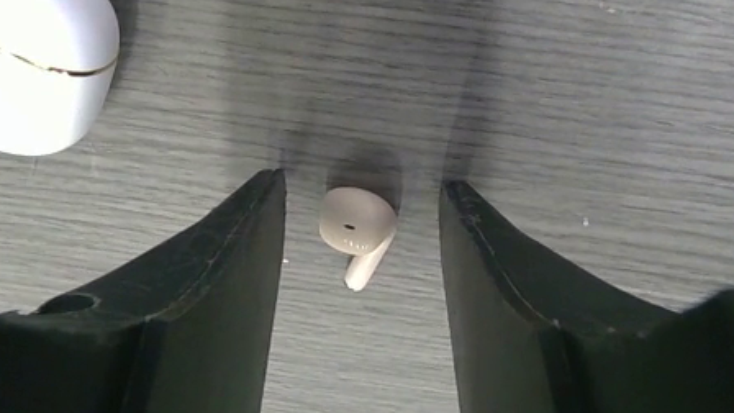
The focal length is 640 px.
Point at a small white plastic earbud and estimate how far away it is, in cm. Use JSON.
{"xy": [359, 220], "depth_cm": 14.8}
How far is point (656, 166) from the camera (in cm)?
14.2
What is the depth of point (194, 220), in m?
0.163
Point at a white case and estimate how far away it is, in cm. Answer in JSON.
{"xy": [20, 23], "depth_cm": 11.6}
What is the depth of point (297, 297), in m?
0.173
